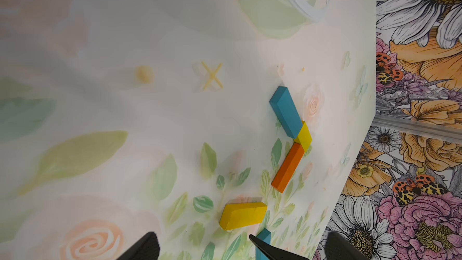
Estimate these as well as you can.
> Gripper needs to go left or right to reach the orange block at <287, 168>?
right
> Am I to the right of the short yellow block at <303, 136>, meaning I should slide left?
no
> How far forward of the tool tip is the orange block at <287, 168>, along the tool axis?
about 0.198 meters
> How far forward along the tool axis does the short yellow block at <303, 136> sit relative to the gripper's fingertips?
about 0.230 meters
